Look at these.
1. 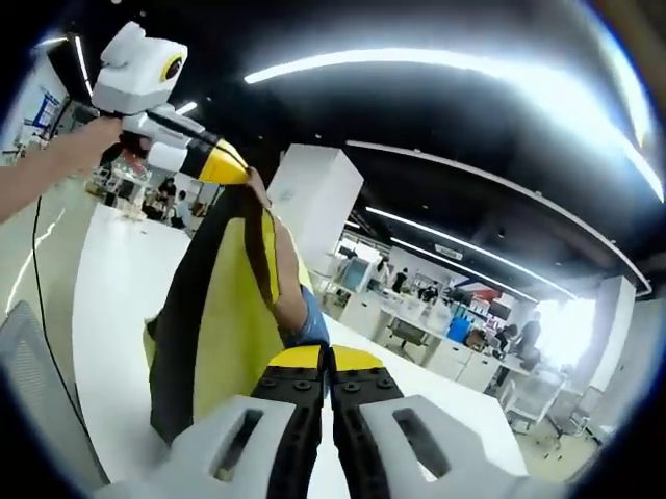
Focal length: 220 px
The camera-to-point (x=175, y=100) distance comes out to 311 centimeters.
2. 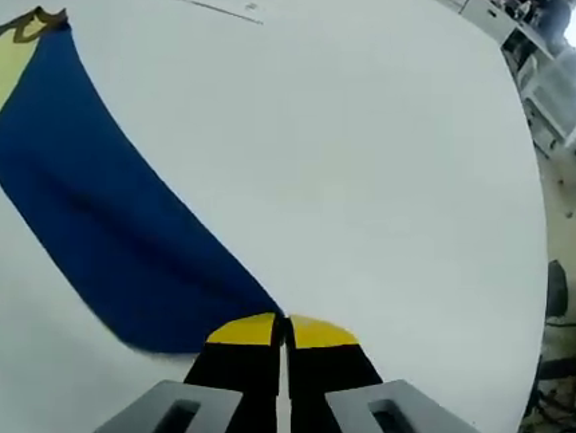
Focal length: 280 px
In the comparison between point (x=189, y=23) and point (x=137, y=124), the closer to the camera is point (x=137, y=124).
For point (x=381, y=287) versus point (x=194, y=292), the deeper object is point (x=381, y=287).
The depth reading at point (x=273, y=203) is 19 centimeters.
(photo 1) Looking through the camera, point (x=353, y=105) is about 234 centimeters away.
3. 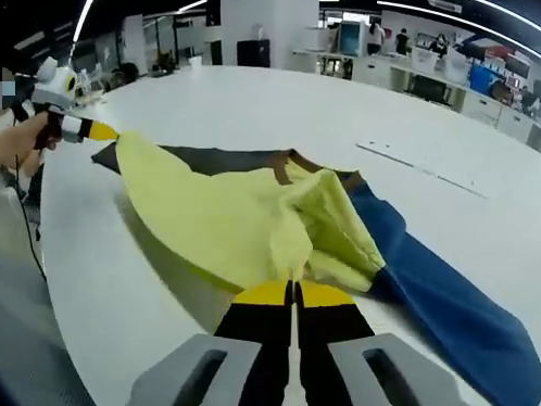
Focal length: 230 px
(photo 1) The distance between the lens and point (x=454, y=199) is 327 centimeters.
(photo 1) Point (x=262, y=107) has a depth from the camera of 296 centimeters.
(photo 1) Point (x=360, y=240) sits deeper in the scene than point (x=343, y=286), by 328 centimeters.
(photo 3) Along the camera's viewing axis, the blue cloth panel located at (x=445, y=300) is 16 centimeters out.
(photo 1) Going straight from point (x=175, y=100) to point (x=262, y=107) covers 249 centimeters.
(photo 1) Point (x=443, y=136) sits 217 centimeters from the camera.
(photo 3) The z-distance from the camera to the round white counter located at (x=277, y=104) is 62 centimeters.
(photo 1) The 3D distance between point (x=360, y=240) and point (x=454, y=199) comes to 306 centimeters.
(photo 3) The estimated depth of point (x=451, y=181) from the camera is 33 centimeters.
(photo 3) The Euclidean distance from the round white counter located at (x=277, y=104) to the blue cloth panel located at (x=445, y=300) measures 62 centimeters.
